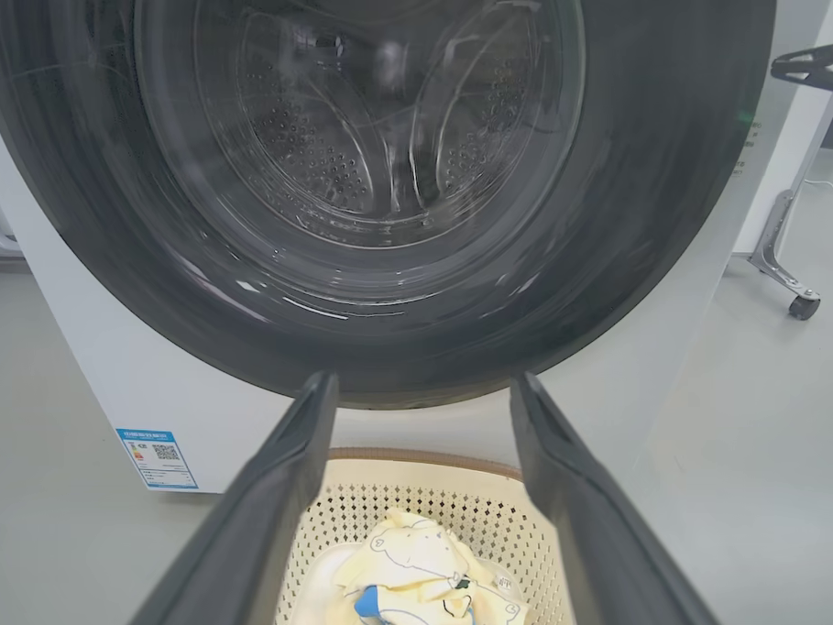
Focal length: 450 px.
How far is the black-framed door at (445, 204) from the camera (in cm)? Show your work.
Physical size ≈ 45.5 cm
Edge pixels: (38, 204), (715, 204)
Size in the image = 715 - 38 = 677 px
Depth = focal length * physical size / size in the image = 450 * 45.5 / 677 = 30.2 cm
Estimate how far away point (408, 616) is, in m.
0.337
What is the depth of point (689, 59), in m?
0.246
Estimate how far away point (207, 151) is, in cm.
34.1
